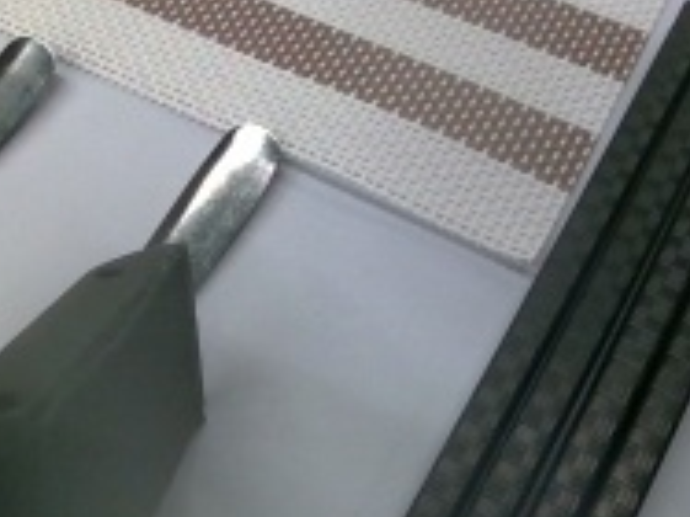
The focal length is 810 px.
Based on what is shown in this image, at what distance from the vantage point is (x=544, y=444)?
0.093 meters

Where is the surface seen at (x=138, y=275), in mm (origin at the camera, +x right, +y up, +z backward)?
(-20, -2, -81)

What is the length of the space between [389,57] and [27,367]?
81mm

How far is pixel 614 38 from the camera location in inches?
4.93

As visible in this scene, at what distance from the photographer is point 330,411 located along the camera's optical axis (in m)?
0.103

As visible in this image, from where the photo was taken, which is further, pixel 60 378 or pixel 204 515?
pixel 204 515

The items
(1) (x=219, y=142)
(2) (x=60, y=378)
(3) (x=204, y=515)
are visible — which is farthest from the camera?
(1) (x=219, y=142)

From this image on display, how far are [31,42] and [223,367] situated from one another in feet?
0.206

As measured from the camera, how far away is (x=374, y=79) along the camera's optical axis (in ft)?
0.414

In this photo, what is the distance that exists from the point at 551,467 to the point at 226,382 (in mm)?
42

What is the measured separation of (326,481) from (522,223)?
0.144 ft

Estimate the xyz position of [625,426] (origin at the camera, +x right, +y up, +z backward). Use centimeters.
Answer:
(3.4, -2.0, -9.3)

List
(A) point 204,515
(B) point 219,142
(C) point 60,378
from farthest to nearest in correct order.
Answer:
1. (B) point 219,142
2. (A) point 204,515
3. (C) point 60,378

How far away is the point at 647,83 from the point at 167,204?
7.3 cm

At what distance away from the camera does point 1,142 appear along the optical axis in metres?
0.128

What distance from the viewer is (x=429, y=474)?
9.3cm

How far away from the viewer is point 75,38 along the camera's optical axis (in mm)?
137

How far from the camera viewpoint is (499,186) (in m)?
0.115

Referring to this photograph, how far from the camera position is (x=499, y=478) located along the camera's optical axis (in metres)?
0.092

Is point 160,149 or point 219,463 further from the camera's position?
point 160,149

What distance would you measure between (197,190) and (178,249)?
3.2 centimetres

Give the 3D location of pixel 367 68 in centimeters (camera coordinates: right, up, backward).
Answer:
(0.4, 3.0, -12.8)

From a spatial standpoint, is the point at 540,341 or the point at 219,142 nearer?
the point at 540,341
